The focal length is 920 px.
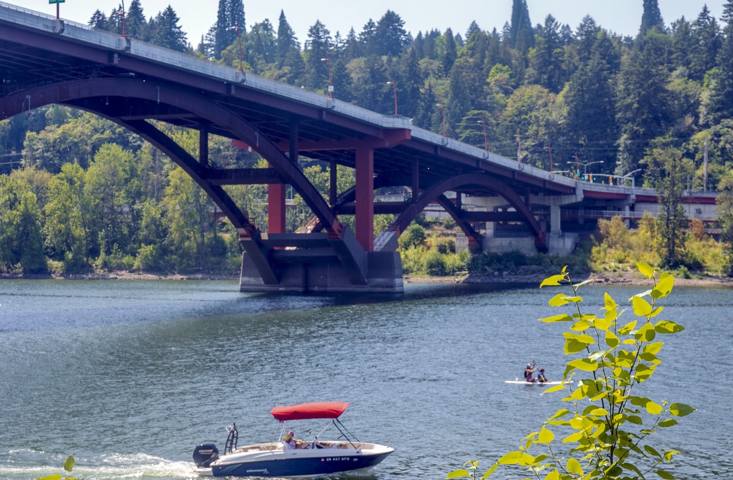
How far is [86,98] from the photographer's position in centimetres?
6032

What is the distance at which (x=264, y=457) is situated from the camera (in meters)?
28.0

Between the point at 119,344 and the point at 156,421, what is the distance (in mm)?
20437

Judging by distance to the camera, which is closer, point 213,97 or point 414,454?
point 414,454

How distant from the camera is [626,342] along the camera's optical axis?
5637 mm

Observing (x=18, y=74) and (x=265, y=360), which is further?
(x=18, y=74)

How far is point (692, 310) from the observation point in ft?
235

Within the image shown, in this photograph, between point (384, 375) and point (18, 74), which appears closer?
point (384, 375)

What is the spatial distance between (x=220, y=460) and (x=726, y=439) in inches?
662

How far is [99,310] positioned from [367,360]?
32363 mm

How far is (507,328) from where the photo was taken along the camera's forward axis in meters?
62.0

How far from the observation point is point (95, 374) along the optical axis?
142 ft

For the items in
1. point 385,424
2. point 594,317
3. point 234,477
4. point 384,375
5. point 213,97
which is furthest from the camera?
point 213,97

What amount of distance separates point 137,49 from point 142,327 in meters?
18.0

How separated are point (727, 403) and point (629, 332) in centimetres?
3448

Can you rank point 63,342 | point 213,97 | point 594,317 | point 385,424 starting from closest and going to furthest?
point 594,317
point 385,424
point 63,342
point 213,97

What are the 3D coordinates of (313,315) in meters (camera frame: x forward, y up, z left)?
(68.55, -5.62, 3.91)

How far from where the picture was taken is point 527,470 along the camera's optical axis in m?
27.0

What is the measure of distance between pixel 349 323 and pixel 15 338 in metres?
21.7

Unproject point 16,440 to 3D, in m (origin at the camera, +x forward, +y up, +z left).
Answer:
(31.06, -6.72, 11.77)

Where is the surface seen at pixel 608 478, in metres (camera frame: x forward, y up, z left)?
(5.62, -1.46, -1.48)

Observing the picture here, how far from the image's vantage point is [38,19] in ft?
164

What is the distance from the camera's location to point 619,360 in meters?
5.59
